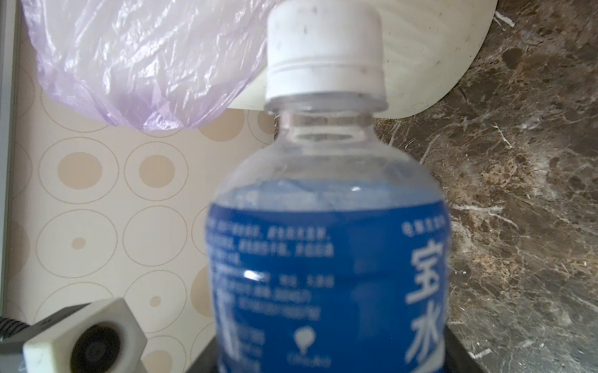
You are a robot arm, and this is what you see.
How far are the surface at <578, 141> and the surface at <589, 101> from each other, in metres?
Answer:
I'd say 0.027m.
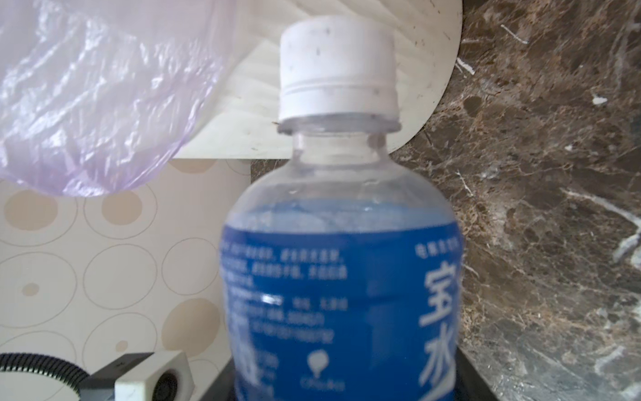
How far are the surface at <592, 324> and the surface at <191, 388> from each other, in metres?
Answer:
I'd say 0.258m.
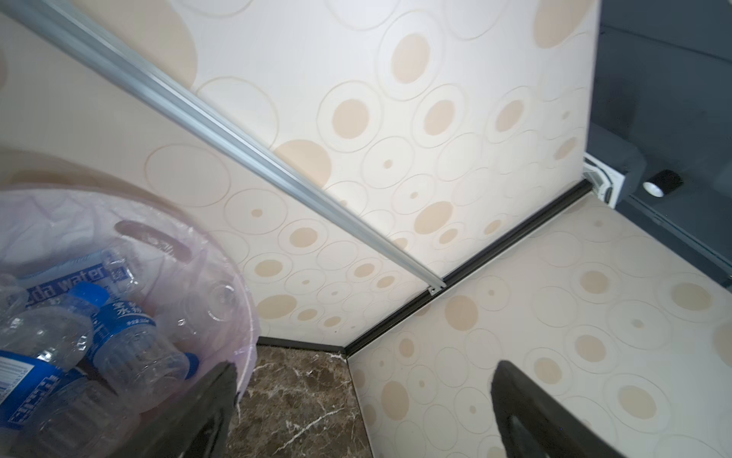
How far are the surface at <299, 430> and the surface at <251, 202> from each other, in metres?
Answer:
I'd say 0.539m.
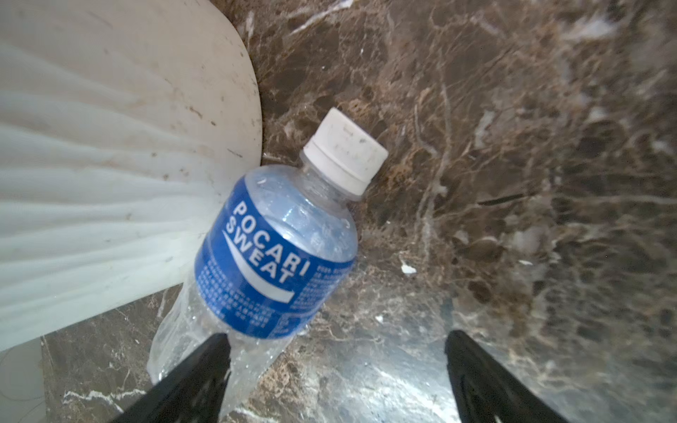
How far are the surface at <93, 219> and the surface at <520, 115> from each other, in metres?
Answer:
I'd say 0.176m.
